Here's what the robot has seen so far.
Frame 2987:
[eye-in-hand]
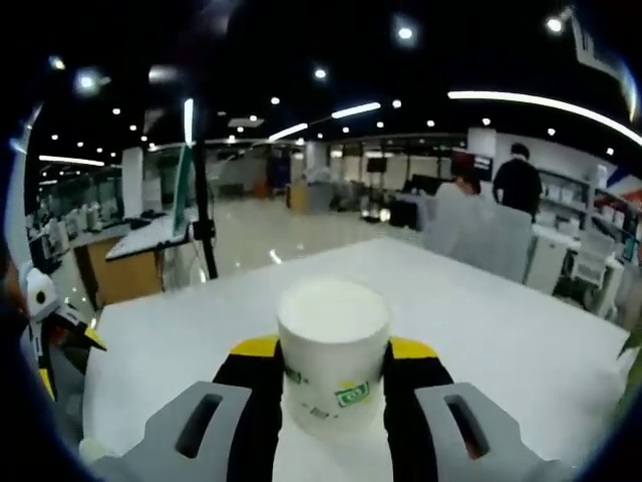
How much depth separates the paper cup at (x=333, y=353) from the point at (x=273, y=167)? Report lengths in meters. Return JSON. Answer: {"estimate_m": 5.22}
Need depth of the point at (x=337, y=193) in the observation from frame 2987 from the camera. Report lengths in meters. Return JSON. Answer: {"estimate_m": 5.33}
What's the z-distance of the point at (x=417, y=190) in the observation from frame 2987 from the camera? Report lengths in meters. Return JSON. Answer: {"estimate_m": 4.21}
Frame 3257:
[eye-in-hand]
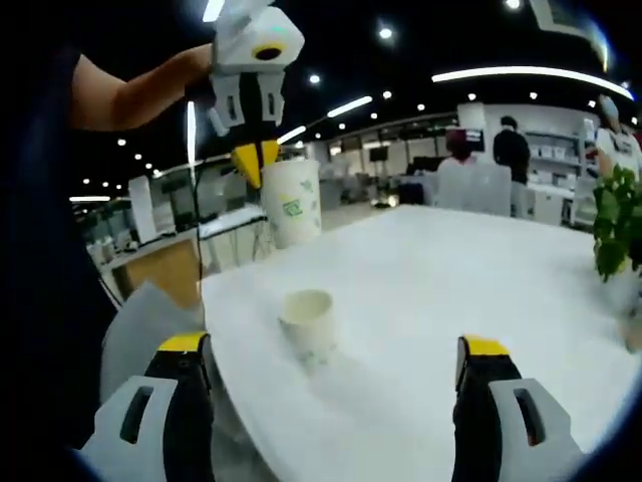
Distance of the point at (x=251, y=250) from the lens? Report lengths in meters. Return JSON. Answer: {"estimate_m": 0.76}
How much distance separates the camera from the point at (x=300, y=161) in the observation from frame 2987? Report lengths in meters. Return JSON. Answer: {"estimate_m": 5.30}
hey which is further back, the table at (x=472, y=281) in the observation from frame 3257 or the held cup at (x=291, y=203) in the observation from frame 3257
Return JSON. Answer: {"estimate": "table"}
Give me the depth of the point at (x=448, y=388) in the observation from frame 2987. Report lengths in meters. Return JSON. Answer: {"estimate_m": 0.06}
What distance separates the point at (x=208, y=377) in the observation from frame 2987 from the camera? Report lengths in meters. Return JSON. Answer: {"estimate_m": 0.26}
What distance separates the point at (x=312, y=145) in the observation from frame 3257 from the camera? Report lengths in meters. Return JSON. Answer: {"estimate_m": 5.47}
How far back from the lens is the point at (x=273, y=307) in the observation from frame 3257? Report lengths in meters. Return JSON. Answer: {"estimate_m": 0.44}
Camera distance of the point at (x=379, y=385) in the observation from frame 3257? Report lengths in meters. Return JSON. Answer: {"estimate_m": 0.23}
